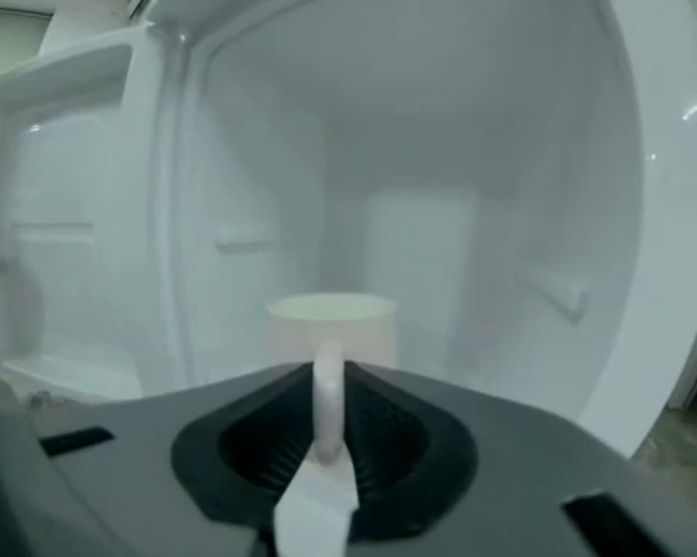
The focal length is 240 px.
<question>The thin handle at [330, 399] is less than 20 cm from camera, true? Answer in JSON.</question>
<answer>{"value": true}</answer>
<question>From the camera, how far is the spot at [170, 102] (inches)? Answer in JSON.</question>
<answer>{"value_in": 4.3}</answer>
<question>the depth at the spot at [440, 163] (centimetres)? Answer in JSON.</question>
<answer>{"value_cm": 20.6}</answer>
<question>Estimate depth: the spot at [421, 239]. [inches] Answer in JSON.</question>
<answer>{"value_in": 9.0}</answer>
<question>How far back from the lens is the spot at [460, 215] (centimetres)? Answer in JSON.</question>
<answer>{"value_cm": 20.7}</answer>
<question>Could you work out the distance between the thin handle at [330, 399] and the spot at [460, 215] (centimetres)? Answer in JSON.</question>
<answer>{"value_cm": 18.8}</answer>
